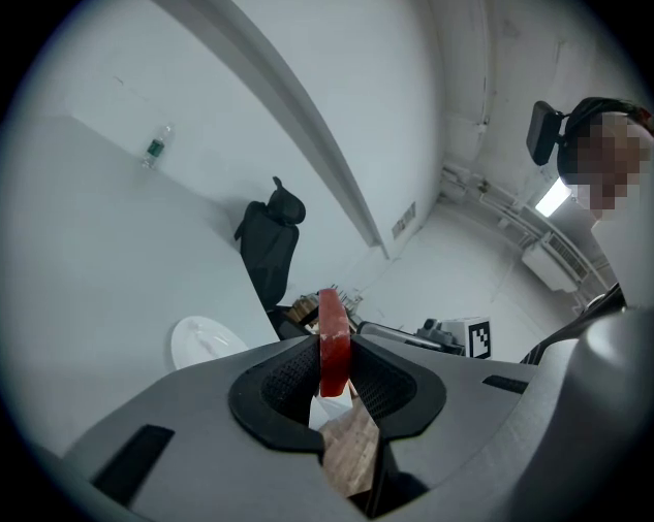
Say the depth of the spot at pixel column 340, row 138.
0.77 metres
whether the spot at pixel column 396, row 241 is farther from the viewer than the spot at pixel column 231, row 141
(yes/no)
yes
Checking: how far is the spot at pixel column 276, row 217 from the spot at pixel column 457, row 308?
2.74 metres
